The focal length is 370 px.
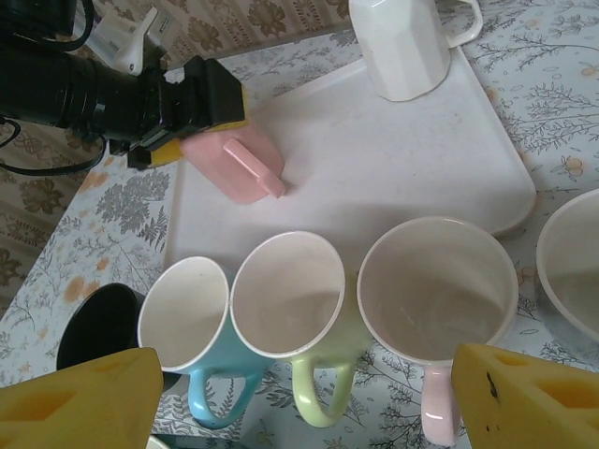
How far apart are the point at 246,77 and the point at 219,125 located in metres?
0.280

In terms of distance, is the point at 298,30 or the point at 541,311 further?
the point at 298,30

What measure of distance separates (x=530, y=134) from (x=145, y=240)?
17.83 inches

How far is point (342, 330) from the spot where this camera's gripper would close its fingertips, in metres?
0.128

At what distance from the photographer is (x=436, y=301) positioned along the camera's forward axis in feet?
0.896

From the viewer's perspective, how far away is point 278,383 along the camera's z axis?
0.311 metres

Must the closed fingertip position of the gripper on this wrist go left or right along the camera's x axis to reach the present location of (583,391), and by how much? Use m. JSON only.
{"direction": "right", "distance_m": 0.053}

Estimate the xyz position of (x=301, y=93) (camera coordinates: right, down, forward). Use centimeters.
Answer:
(-0.1, -16.9, 47.1)

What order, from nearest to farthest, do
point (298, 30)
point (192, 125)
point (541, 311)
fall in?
point (541, 311), point (192, 125), point (298, 30)

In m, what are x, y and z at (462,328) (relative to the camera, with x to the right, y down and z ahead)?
(0.115, 0.075, 0.261)

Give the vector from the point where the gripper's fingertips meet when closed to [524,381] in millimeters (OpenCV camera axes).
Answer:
(42, -5, -24)

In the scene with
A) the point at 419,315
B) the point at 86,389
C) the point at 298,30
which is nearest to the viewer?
the point at 86,389

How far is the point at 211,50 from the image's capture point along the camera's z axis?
0.681m

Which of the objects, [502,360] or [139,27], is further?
[139,27]

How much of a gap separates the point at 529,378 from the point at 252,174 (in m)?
0.310

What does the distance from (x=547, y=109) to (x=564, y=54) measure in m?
0.065

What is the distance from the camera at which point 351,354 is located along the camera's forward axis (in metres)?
0.253

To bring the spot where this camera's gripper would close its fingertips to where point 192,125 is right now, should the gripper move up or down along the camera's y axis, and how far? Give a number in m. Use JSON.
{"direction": "up", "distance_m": 0.117}

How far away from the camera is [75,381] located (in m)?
0.072

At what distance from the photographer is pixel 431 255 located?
0.231m

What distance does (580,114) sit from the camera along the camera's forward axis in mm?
302

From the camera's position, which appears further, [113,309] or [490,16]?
[490,16]

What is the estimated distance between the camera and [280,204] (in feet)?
1.324

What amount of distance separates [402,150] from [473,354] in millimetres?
303

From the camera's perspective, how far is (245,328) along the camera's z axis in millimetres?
236

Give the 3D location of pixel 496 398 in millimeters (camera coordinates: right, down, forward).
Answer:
(40, 36, 74)

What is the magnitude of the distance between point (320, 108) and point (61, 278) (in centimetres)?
44.8
